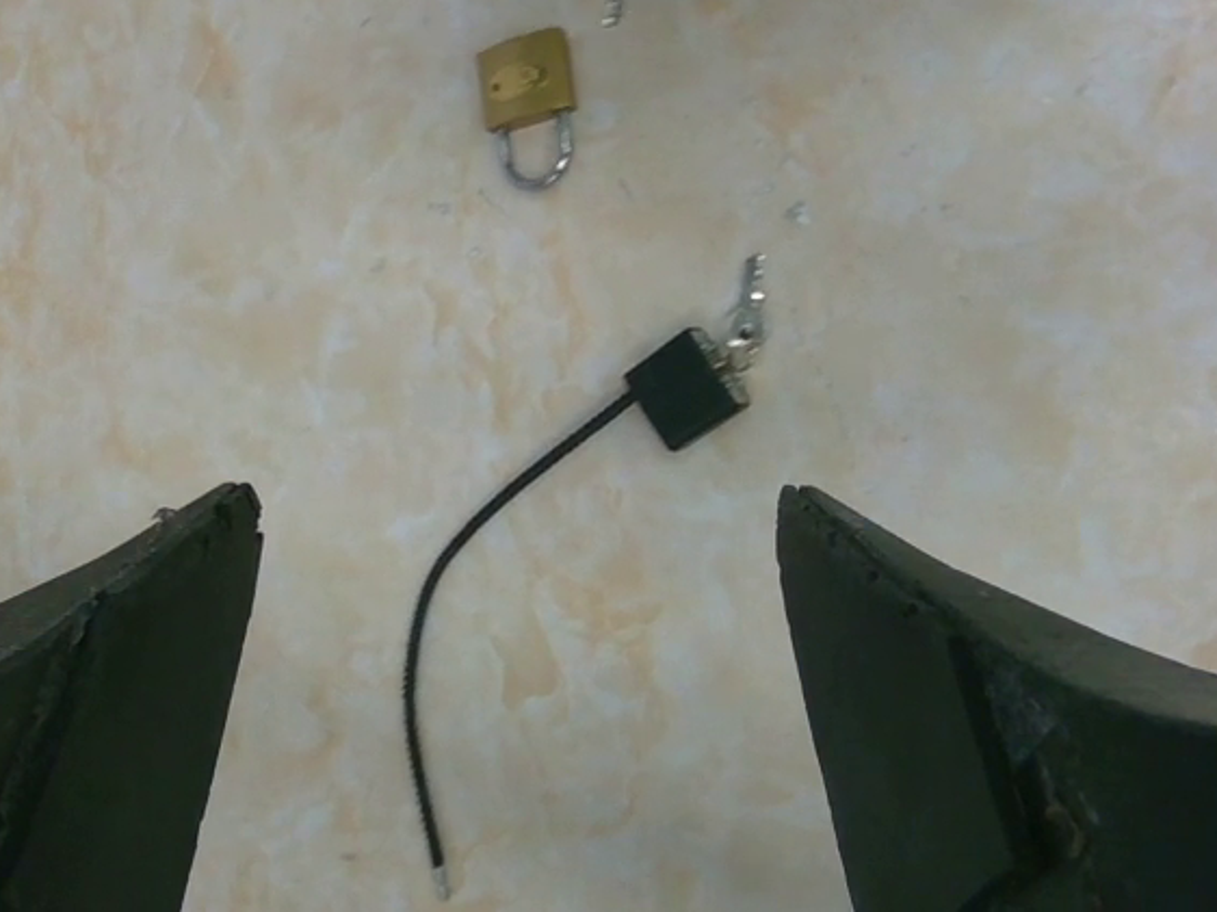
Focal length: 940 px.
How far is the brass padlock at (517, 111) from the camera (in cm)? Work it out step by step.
Physical size ~ 3.6 cm
Endpoints: (483, 116), (574, 105)
Size in pixels = sqrt((574 - 483)**2 + (116 - 105)**2) = 92 px
Distance = focal length * physical size / size in pixels = 940 * 3.6 / 92 = 36.8 cm
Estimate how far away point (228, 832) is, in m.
0.452
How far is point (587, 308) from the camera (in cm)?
35.9
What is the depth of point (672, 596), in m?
0.346
